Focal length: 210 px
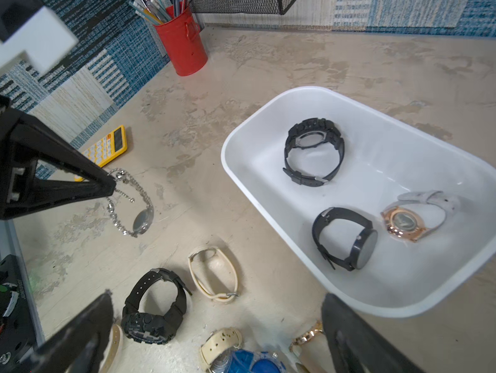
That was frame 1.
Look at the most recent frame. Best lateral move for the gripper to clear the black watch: right.
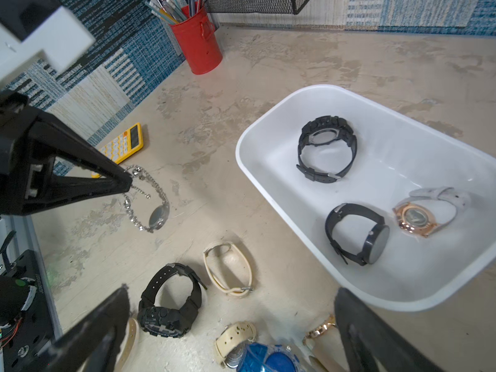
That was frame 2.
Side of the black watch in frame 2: left.
